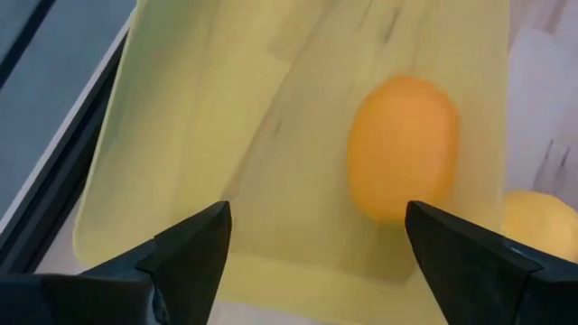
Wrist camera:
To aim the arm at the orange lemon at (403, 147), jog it 44 millimeters right and 15 millimeters up.
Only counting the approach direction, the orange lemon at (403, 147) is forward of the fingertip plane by 40 millimeters.
